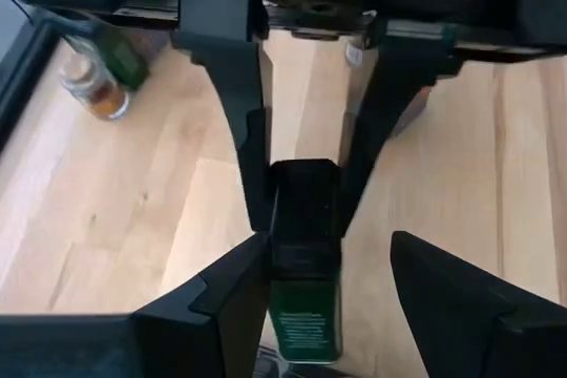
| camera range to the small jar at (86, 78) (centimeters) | 31 |
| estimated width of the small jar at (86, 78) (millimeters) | 38 |
